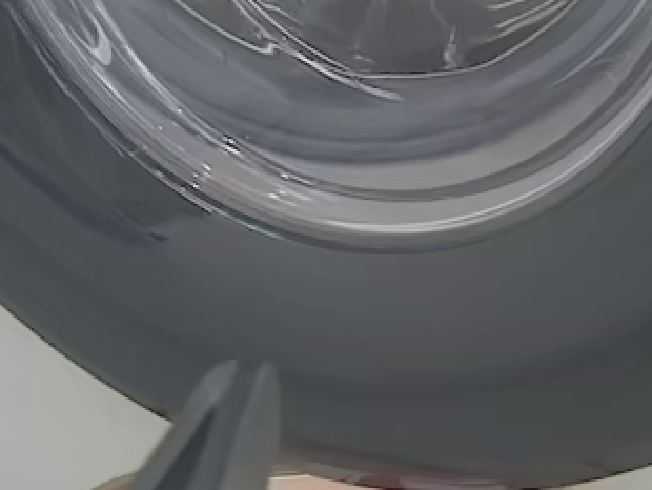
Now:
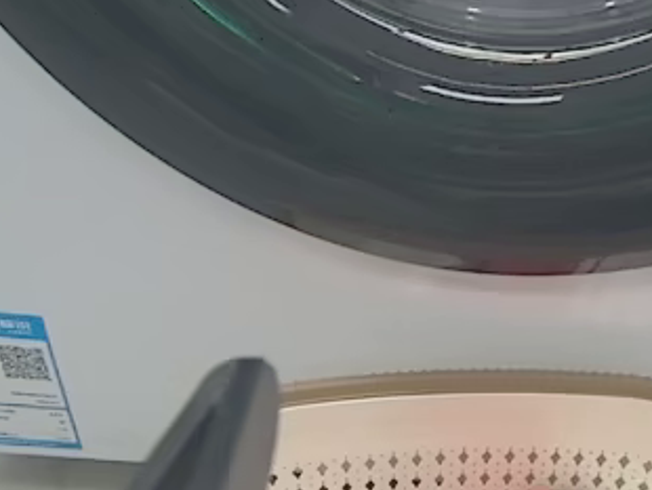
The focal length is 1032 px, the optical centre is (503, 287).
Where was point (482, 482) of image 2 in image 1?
out of view
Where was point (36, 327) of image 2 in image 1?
out of view
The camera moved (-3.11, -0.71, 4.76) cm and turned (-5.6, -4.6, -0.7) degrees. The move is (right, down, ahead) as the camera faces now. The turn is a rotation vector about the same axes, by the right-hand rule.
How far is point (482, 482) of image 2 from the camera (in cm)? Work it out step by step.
Same point in image 1: out of view, so can't triangulate
Depth ≈ 51.7 cm
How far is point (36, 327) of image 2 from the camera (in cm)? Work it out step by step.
Same point in image 1: out of view, so can't triangulate
Depth ≈ 53.5 cm
